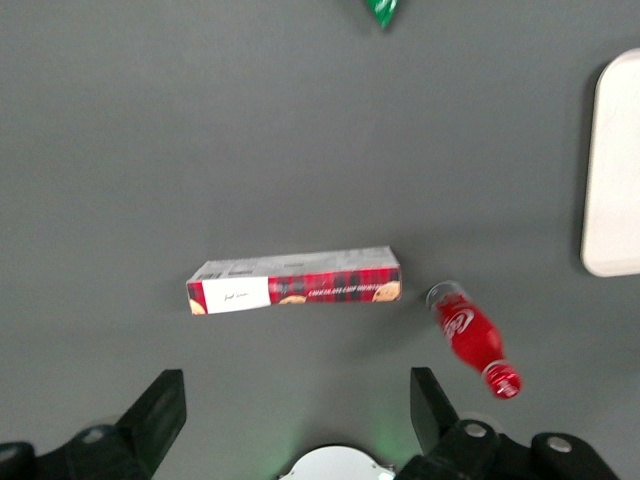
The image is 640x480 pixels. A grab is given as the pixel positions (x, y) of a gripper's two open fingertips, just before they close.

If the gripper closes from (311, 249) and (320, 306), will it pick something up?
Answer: Yes

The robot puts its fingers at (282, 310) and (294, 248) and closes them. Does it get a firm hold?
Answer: Yes

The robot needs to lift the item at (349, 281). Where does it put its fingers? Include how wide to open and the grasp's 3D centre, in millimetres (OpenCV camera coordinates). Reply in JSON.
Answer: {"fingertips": [[282, 249], [299, 309]], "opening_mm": 77, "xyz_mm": [-37, 41, 452]}

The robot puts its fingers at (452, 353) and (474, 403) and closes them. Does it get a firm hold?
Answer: No

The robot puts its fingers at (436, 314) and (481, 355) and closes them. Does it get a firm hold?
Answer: No

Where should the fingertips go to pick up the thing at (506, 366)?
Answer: [[470, 380], [516, 352]]

